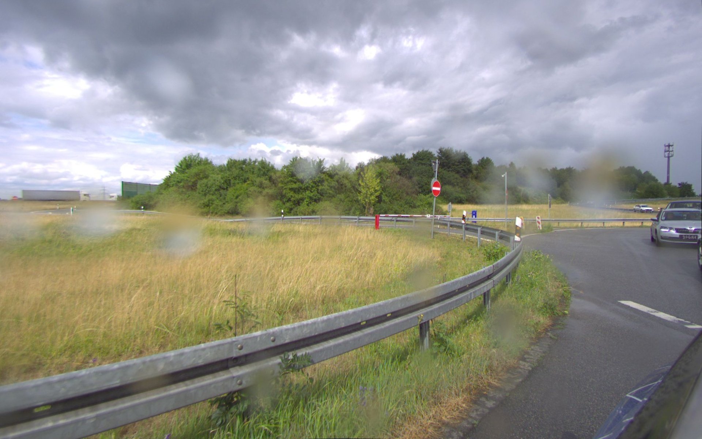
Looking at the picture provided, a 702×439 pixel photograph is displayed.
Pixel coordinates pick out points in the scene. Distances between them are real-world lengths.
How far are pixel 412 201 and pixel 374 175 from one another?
622cm

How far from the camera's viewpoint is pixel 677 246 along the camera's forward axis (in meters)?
13.3

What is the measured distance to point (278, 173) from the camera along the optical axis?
52603mm

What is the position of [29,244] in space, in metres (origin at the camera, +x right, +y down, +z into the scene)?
(-14.97, 1.35, 17.17)

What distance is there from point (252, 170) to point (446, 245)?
164ft

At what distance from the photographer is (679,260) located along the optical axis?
32.1ft

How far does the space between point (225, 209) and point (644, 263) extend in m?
52.8

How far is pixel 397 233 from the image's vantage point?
20.2 m

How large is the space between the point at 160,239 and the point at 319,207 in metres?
27.3

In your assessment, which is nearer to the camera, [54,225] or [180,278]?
[180,278]

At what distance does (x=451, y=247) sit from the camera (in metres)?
14.6

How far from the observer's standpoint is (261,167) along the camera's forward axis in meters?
56.5

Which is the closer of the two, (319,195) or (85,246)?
(85,246)

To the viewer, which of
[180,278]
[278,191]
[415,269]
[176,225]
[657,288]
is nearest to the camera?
[657,288]

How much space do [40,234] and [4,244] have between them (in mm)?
1444

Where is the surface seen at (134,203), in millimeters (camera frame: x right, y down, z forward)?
(-42794, -2381, 73122)

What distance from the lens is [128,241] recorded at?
2106 centimetres

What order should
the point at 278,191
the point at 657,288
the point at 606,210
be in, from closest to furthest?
the point at 657,288, the point at 278,191, the point at 606,210

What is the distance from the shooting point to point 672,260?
994cm

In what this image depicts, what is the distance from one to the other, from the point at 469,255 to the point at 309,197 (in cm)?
4015

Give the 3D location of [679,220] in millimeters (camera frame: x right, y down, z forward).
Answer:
(12207, 197, 13314)

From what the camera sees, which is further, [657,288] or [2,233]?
[2,233]

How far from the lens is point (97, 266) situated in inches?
336
